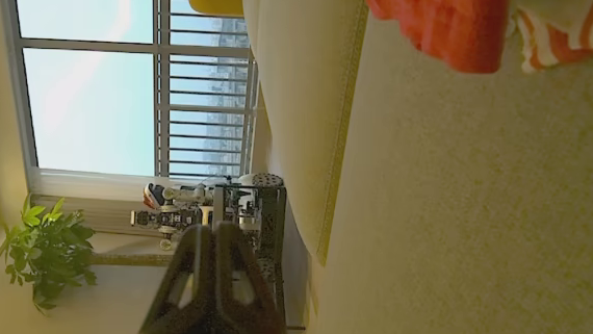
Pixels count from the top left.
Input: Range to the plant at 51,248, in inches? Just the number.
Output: 138.6
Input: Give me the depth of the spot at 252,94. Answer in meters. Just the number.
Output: 4.251
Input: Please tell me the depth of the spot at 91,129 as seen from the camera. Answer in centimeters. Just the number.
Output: 427.8
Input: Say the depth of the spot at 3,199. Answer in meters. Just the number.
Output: 4.150
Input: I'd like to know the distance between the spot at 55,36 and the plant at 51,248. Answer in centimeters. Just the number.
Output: 170.7
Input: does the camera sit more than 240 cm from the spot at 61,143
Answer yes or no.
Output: yes
